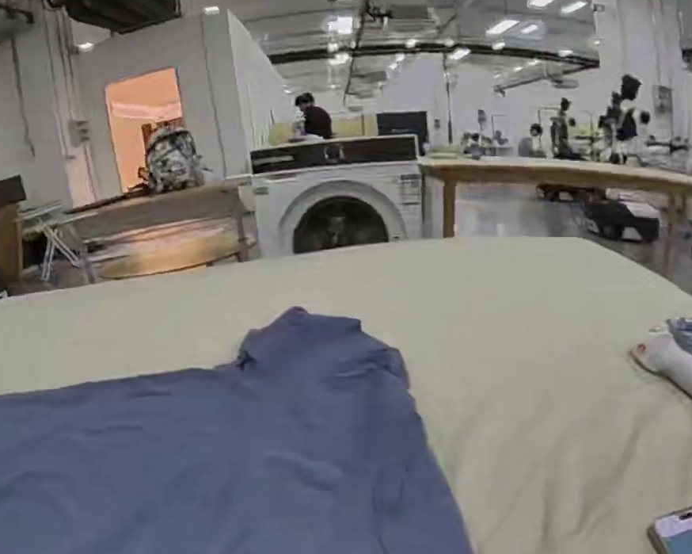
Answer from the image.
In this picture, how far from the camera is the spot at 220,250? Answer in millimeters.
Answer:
Around 1936 mm.
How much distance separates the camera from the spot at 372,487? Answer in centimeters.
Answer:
Roughly 32.4 cm from the viewpoint.
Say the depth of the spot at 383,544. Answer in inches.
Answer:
Looks like 10.5 in.
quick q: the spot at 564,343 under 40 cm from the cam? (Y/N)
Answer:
N
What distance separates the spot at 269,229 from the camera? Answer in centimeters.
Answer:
I'd say 161.7 cm.
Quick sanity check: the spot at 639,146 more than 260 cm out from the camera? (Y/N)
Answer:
Y
